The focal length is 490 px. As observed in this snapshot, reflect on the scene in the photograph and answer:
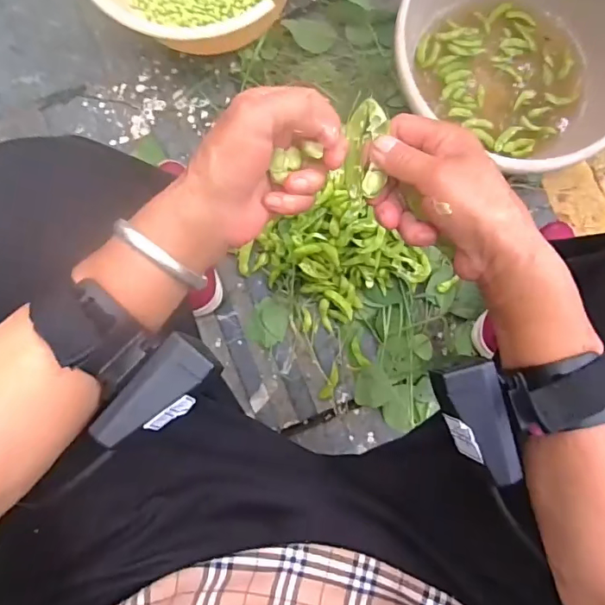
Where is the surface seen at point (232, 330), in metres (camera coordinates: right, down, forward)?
(-0.103, 0.041, 0.754)

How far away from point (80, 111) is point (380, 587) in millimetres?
773

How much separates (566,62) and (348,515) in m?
0.731

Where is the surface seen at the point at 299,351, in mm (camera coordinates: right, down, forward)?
(-1, 72, 747)

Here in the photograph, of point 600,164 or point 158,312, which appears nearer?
point 158,312

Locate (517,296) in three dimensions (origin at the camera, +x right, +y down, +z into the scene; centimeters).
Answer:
(11.7, -0.4, 25.8)

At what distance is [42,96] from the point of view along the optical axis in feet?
2.546

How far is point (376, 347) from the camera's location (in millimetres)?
740

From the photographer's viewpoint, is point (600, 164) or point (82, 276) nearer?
point (82, 276)

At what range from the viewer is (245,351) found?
75.3cm

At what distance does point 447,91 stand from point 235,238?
57.7 centimetres

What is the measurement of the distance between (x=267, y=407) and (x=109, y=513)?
44.7 cm

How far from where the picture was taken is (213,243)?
0.919 feet

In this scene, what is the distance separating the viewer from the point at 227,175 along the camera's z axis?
0.847 ft

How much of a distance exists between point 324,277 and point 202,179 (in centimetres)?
46.3

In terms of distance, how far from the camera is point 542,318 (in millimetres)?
253

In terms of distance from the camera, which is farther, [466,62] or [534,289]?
[466,62]

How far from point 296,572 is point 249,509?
0.051 m

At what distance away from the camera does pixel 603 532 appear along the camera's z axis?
0.242 meters

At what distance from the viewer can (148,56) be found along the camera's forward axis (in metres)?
0.762

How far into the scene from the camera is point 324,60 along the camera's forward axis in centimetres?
75.7
